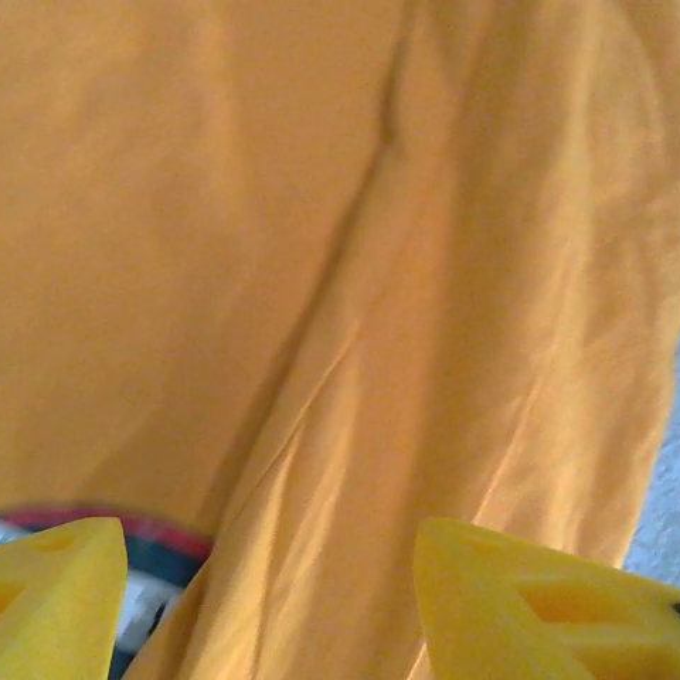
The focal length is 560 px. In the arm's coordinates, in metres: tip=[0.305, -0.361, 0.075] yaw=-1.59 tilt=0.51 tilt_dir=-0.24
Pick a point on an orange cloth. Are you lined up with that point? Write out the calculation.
Orange cloth: at (293, 279)
Going straight down, the gripper lands at: (245, 486)
Gap right in the image ≈ 0.013 m
Gap up in the image ≈ 0.053 m
Image right, in the arm's axes = (cos(yaw), sin(yaw)) = (cos(-1.59), sin(-1.59)) = (-0.019, -1.000)
Image up, in the arm's axes = (-sin(yaw), cos(yaw)) = (1.000, -0.019)
Move = gap right × image right + gap up × image up = 0.013 × (-0.019, -1.000) + 0.053 × (1.000, -0.019) = (0.053, -0.014) m
New position = tip + move = (0.305, -0.361) + (0.053, -0.014) = (0.358, -0.375) m
Distance to move = √(0.053² + (-0.014)²) = 0.055 m
Lined up (within 0.02 m)? 0.055 ≥ 0.02, so no
